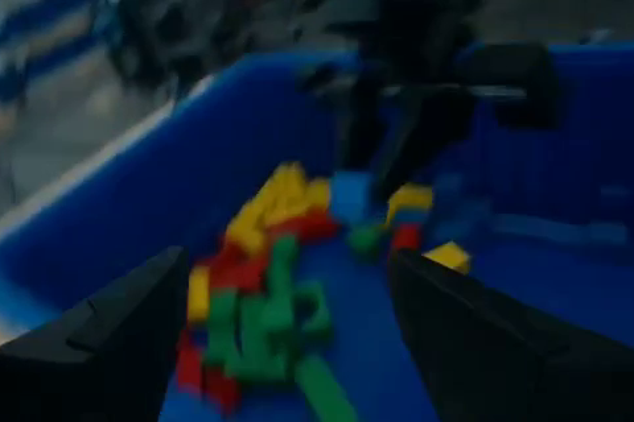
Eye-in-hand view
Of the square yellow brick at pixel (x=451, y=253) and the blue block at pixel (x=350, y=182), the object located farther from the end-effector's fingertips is the square yellow brick.
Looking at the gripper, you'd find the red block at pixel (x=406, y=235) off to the right in this shot.
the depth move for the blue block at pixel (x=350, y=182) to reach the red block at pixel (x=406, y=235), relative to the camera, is farther
